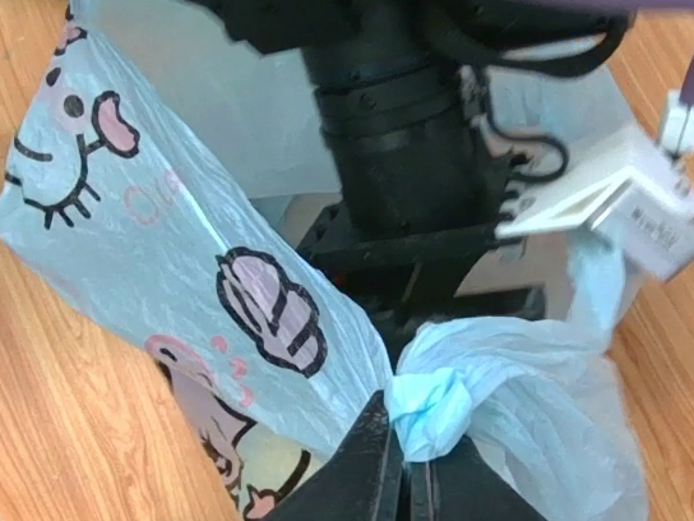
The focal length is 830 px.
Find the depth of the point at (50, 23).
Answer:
53.7 centimetres.
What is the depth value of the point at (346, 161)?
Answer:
The depth is 30.7 centimetres.
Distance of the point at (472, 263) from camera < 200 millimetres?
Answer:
no
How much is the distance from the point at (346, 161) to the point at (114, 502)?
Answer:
Best guess: 26.6 centimetres.
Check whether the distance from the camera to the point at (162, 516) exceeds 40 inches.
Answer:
no
